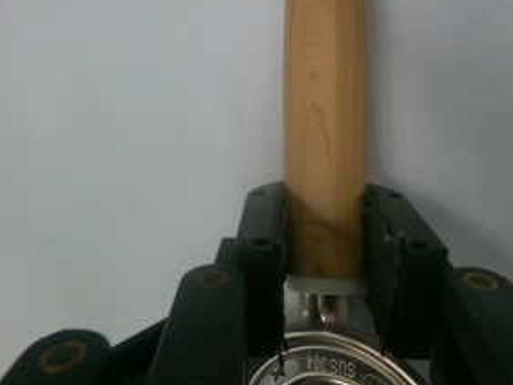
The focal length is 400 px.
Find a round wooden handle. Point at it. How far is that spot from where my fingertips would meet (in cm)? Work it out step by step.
Where the fingertips would meet: at (314, 222), depth ≈ 11.2 cm
Round wooden handle: at (325, 118), depth ≈ 9.0 cm
Ahead = object depth − fingertip depth = 9.0 − 11.2 = -2.2 cm
Right of the fingertips ≈ 0.1 cm
Down from the fingertips ≈ -2.5 cm
Total distance = √(ahead² + right² + down²) = √((-2.2)² + 0.1² + (-2.5)²) = 3.3 cm
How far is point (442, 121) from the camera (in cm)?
10.9
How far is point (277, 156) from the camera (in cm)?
12.0
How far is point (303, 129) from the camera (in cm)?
9.1
